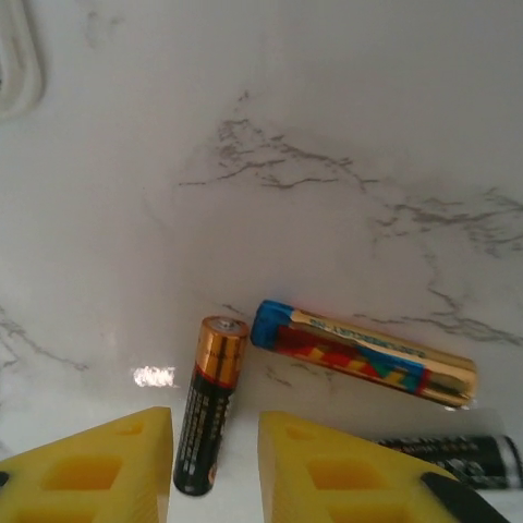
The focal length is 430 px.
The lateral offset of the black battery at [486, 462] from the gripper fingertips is 5 centimeters right.
